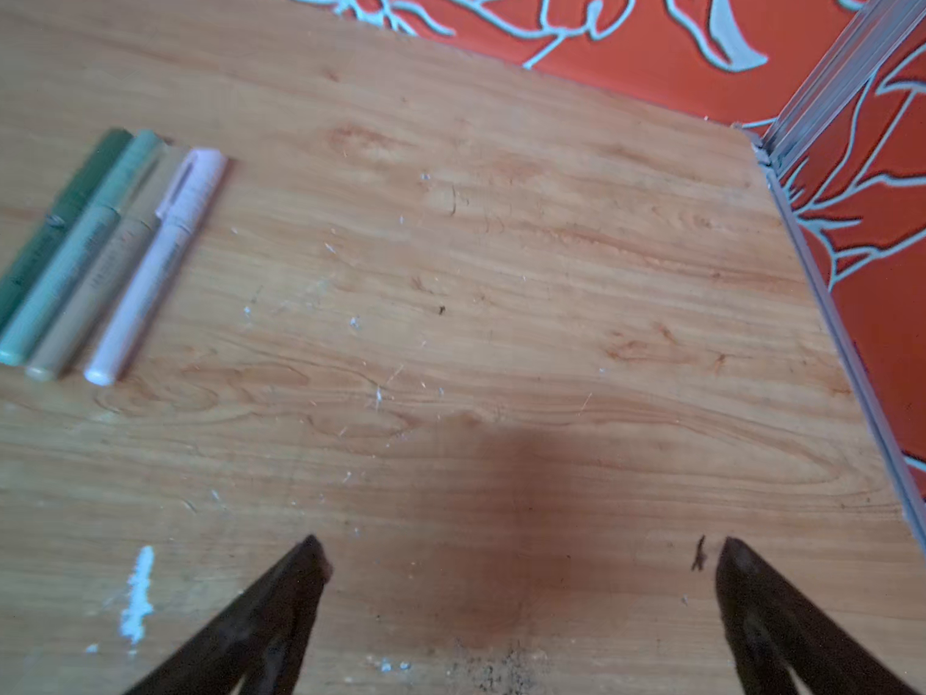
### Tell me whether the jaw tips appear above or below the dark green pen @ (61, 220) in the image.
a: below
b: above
a

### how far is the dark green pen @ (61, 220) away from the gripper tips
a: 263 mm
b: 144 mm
a

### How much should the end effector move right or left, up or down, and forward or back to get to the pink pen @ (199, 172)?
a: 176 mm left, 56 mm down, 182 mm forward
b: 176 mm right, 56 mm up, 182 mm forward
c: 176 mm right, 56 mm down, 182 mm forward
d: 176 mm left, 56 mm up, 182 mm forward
d

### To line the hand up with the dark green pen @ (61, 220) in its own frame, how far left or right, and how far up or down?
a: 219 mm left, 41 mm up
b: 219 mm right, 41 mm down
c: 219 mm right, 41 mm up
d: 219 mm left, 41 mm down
a

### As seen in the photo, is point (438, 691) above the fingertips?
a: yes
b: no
b

